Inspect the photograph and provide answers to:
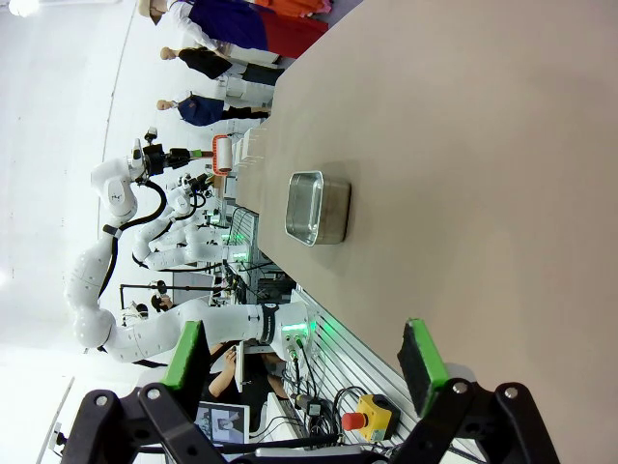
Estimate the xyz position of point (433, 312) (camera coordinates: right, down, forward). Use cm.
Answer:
(13.9, 8.3, 37.2)

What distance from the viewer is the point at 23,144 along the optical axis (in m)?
3.112

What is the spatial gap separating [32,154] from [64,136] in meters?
0.490

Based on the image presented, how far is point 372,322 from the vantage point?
49.2cm

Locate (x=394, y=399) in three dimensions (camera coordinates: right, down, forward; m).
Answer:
(0.173, 0.328, 0.651)

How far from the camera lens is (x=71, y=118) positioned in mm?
3283

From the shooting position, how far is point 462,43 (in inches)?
13.18

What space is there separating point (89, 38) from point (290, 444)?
4623mm

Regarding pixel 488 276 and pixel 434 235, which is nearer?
pixel 488 276

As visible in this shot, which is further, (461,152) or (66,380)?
(66,380)

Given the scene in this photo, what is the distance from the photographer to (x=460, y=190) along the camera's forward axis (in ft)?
1.138

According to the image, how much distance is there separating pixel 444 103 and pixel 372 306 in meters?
0.293

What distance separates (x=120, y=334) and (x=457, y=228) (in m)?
0.882

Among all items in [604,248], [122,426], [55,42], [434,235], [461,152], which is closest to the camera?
[122,426]

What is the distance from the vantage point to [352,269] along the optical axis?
0.555 m

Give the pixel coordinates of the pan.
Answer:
(317, 207)

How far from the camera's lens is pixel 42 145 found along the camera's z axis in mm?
3213

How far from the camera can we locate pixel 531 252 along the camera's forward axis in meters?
0.258
